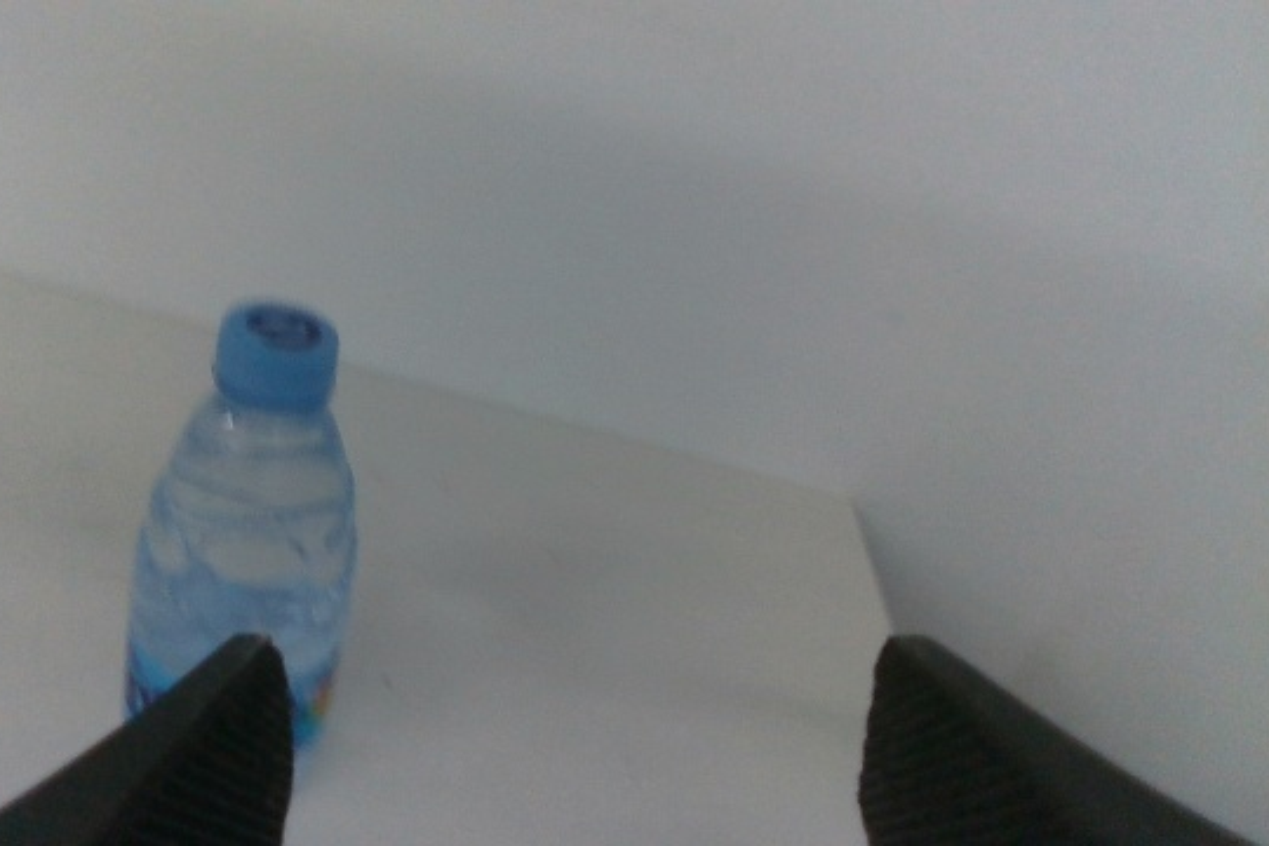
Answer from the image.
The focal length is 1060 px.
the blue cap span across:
1.3 in
